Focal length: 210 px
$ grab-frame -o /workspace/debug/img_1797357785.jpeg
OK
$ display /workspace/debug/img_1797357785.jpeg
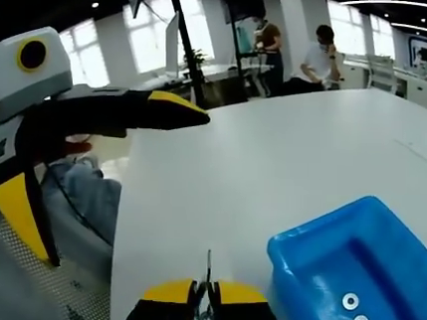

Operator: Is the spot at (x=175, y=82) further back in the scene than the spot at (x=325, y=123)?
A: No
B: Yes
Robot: B
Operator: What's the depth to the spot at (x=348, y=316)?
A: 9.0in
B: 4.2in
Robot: B
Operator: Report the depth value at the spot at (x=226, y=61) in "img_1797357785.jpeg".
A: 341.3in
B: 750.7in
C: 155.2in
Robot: C
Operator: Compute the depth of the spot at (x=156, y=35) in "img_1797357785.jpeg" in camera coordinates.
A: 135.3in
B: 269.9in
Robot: A
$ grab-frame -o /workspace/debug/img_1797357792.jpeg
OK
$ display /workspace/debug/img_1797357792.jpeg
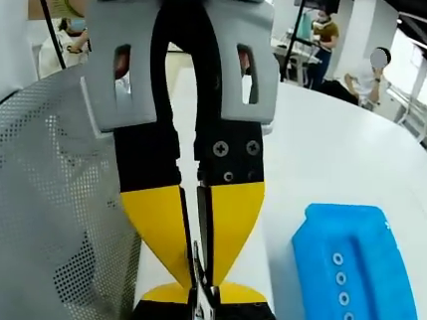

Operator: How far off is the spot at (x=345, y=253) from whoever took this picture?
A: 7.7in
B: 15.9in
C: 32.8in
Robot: A
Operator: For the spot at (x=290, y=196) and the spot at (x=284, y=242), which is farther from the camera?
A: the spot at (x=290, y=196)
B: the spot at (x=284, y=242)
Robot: A
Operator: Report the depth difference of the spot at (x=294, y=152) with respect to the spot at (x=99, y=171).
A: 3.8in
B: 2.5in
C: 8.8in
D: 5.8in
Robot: D
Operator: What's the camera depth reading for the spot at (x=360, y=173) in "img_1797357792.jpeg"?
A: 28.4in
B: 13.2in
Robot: B
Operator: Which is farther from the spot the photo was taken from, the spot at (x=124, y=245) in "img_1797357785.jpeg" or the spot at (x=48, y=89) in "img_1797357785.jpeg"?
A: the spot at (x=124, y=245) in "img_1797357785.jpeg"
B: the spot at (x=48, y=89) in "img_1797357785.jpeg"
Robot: A
